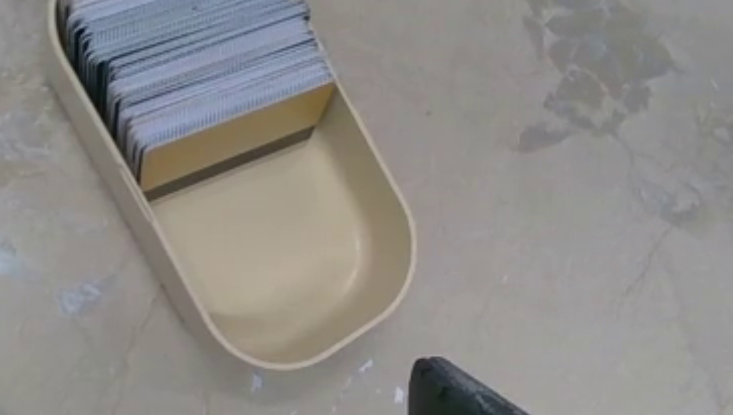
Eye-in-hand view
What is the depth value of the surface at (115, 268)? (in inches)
14.1in
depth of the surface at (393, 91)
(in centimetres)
42.8cm
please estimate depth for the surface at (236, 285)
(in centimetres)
37.8cm
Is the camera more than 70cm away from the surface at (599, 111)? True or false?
False
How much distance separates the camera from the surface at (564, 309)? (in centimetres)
45.8cm
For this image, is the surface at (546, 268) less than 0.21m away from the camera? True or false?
False
